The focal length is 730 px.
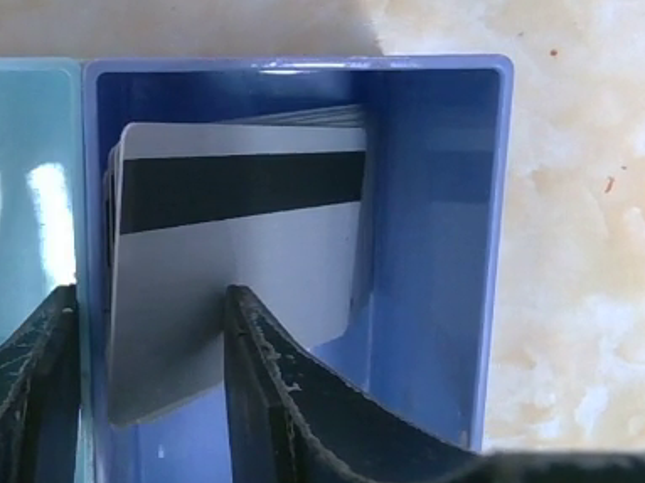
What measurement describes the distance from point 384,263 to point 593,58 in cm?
7.9

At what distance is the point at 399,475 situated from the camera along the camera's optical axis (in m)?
0.07

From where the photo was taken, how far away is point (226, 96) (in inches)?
7.30

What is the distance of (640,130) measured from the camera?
0.706 feet

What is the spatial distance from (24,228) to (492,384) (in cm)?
14.3

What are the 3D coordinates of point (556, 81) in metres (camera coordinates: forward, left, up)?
(0.208, -0.061, 0.043)

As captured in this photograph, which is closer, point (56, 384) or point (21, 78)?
point (56, 384)

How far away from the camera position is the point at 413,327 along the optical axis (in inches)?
7.22

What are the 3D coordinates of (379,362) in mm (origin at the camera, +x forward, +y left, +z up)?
(200, -14, -32)

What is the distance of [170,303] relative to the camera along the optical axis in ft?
0.44

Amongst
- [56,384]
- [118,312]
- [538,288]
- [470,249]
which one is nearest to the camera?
[56,384]

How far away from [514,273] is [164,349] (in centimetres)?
12.0

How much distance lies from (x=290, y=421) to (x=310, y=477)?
1.6 cm

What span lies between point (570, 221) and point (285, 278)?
94 mm

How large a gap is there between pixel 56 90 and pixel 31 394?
4.75 inches

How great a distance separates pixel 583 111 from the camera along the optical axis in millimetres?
211

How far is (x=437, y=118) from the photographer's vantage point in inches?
6.68

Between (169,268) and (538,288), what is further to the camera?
(538,288)

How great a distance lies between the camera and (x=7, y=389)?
85mm

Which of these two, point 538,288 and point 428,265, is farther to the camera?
point 538,288

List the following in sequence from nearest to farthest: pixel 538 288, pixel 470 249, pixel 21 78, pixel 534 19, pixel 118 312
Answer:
pixel 118 312
pixel 470 249
pixel 21 78
pixel 534 19
pixel 538 288

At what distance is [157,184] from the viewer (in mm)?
123

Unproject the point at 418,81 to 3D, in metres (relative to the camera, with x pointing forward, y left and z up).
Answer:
(0.177, -0.022, 0.038)
